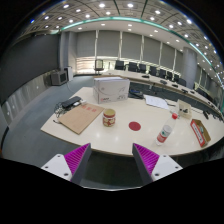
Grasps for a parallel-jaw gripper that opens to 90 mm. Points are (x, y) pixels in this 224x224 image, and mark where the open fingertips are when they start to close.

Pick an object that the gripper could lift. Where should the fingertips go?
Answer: [[102, 115], [116, 116]]

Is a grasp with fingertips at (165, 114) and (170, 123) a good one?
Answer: No

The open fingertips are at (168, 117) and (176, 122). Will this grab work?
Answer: Yes

